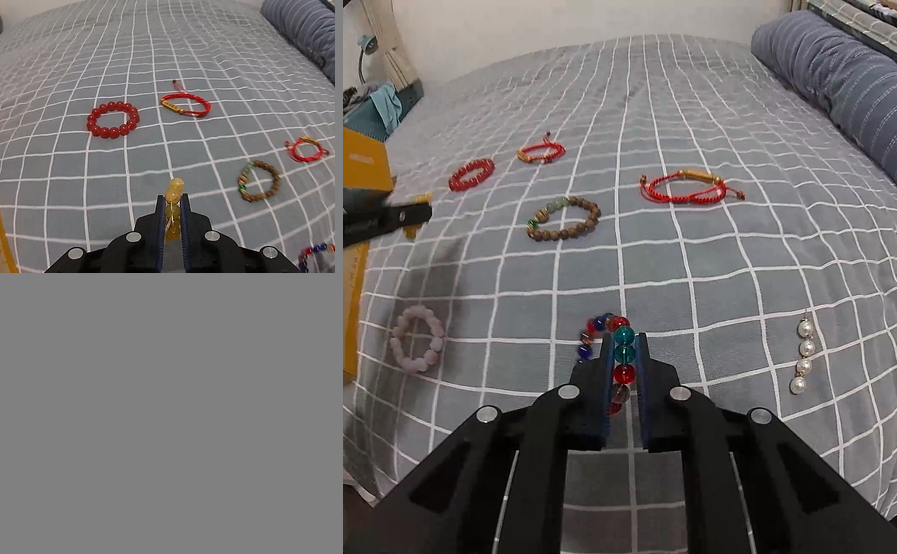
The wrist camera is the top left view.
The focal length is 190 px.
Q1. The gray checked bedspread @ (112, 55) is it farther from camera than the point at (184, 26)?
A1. nope

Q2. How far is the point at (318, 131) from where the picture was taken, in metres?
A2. The point at (318, 131) sits about 0.270 metres away.

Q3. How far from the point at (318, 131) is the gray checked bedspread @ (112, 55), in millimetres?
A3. roughly 477 millimetres

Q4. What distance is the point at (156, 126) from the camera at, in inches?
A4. About 10.0 inches.

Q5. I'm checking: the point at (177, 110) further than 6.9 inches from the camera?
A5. yep

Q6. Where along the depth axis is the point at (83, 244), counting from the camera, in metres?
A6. It's 0.147 metres away.

